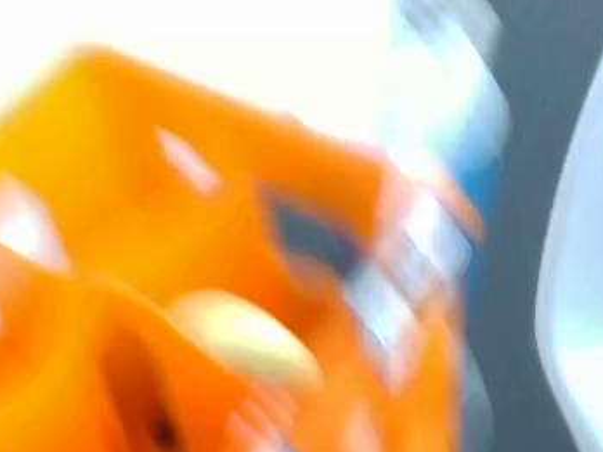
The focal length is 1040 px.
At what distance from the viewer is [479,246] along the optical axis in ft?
1.899

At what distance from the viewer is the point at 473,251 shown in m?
0.572

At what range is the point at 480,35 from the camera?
68.9 cm

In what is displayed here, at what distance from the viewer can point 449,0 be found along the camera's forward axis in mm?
697

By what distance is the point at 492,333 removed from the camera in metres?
0.532

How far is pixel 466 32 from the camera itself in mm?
689

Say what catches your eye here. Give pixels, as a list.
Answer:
- orange cutlery holder (115, 397)

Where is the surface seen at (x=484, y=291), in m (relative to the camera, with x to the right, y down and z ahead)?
(0.095, 0.035, 0.556)

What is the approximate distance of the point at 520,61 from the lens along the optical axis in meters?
0.681

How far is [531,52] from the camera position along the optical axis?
2.250ft

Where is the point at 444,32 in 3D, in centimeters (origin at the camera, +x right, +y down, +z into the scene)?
(9.0, -12.2, 68.4)
